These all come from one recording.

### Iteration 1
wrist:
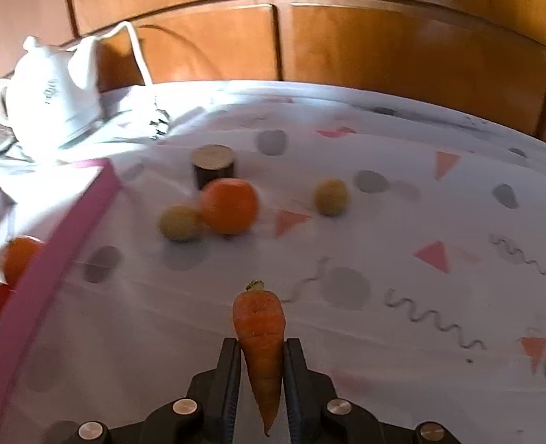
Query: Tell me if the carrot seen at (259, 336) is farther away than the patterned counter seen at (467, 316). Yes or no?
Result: no

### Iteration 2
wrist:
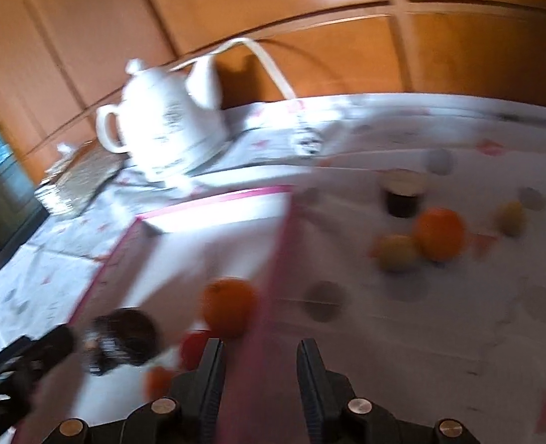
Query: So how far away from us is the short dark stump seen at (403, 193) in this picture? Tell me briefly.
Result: Roughly 227 mm.
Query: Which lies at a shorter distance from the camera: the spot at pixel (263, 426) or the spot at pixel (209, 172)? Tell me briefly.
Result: The spot at pixel (263, 426), by the look of it.
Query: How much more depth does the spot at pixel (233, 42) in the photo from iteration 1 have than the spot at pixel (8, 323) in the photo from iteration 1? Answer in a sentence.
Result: The spot at pixel (233, 42) in the photo from iteration 1 is farther by 269 mm.
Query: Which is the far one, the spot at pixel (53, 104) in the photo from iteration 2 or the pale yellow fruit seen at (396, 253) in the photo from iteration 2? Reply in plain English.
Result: Farther: the spot at pixel (53, 104) in the photo from iteration 2
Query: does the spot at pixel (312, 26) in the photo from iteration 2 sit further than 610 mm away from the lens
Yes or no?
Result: no
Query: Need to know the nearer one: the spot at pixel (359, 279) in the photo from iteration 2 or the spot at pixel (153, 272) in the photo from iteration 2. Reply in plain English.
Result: Looks like the spot at pixel (359, 279) in the photo from iteration 2.
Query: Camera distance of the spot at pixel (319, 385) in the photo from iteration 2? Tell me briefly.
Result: Looks like 82 mm.
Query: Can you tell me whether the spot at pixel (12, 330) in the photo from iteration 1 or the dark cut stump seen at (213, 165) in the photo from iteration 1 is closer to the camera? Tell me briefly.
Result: the spot at pixel (12, 330) in the photo from iteration 1
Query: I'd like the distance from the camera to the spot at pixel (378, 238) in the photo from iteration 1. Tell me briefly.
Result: Approximately 202 mm.
